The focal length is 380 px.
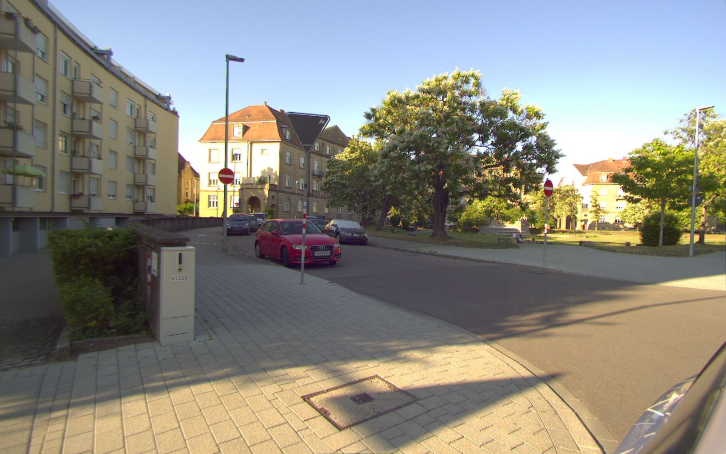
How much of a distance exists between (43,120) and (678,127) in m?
45.3

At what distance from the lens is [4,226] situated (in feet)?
64.8

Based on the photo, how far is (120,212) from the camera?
1440 inches

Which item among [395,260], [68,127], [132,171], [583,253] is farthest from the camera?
[132,171]

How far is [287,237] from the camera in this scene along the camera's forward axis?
37.2ft

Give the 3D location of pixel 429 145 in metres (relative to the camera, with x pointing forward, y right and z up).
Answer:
(19.36, 3.68, 3.84)

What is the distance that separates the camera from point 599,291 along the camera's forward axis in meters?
7.96

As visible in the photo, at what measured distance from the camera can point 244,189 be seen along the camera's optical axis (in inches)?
2424

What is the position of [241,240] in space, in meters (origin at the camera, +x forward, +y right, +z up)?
(21.61, -6.72, -1.01)

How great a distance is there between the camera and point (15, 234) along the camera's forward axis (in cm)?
2194

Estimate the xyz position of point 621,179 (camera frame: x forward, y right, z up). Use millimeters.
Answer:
(21087, 14796, 2302)

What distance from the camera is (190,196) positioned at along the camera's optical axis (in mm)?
76646

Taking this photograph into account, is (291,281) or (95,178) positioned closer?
(291,281)

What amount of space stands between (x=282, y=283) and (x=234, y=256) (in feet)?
16.8

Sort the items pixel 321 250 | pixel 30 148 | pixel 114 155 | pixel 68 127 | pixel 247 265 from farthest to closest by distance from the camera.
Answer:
pixel 114 155
pixel 68 127
pixel 30 148
pixel 321 250
pixel 247 265

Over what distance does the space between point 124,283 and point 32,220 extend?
2383 centimetres

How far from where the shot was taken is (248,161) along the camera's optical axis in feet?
212

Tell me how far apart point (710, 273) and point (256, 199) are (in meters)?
60.4

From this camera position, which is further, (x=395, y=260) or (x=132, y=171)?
(x=132, y=171)

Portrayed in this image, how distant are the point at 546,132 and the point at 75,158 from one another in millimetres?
32561

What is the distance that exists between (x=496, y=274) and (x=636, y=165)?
17439 mm

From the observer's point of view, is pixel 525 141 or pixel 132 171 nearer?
pixel 525 141

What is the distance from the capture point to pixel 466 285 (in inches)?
330
